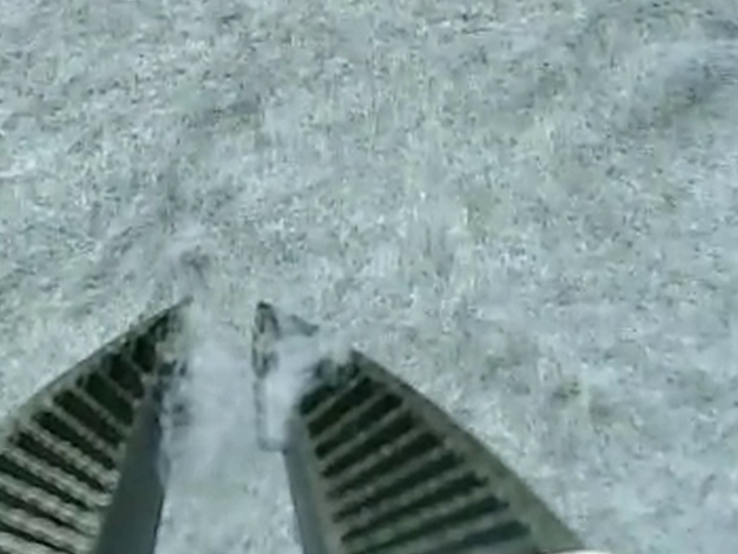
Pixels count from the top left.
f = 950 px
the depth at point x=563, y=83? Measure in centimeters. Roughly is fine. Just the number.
22

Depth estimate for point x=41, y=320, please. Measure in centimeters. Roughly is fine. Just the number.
19

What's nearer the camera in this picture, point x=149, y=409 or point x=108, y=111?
point x=149, y=409

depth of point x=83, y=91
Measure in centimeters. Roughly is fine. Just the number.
21

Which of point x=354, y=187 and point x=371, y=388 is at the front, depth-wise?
point x=371, y=388

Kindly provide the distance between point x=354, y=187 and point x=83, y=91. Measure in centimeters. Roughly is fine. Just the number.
6

